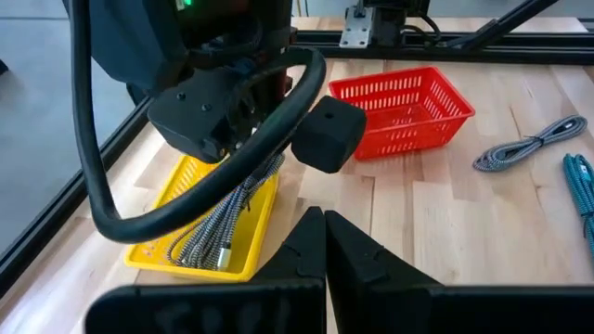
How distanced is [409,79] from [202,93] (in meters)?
0.374

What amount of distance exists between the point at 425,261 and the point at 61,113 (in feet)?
9.111

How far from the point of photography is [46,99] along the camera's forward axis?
2.376 meters

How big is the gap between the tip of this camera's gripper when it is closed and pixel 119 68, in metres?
0.107

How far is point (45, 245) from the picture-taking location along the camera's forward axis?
34.4cm

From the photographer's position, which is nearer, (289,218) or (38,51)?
(289,218)

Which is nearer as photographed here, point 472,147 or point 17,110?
point 472,147

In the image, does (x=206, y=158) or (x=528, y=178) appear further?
(x=528, y=178)

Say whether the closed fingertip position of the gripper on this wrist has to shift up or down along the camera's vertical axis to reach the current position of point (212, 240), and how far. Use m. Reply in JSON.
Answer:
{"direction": "down", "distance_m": 0.051}

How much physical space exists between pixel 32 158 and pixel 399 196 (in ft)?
8.002

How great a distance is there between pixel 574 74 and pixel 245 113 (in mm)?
588

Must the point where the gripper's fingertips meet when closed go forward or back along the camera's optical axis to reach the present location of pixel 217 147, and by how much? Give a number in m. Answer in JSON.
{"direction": "forward", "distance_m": 0.057}

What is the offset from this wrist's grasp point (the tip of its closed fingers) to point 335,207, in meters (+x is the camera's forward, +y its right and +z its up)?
(0.243, 0.032, -0.024)

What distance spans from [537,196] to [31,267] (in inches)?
22.65

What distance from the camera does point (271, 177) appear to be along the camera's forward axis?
34.5 centimetres

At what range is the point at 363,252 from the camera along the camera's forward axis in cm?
7.2

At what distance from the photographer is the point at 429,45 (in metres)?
0.557

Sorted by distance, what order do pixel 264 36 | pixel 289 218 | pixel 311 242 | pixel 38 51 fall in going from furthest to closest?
pixel 38 51
pixel 289 218
pixel 264 36
pixel 311 242

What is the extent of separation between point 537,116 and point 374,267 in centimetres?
50.4

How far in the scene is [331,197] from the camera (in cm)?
36.4

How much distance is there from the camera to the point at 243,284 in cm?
3.6

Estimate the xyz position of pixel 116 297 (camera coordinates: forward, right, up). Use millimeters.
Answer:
(35, -22, -15)

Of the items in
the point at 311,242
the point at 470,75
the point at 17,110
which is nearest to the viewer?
the point at 311,242

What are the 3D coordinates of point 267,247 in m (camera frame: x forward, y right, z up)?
(0.324, -0.035, -0.083)

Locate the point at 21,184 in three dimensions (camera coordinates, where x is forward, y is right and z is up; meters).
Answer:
(1.779, -1.665, -0.083)

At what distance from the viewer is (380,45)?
0.575 meters

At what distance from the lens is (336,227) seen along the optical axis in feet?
0.292
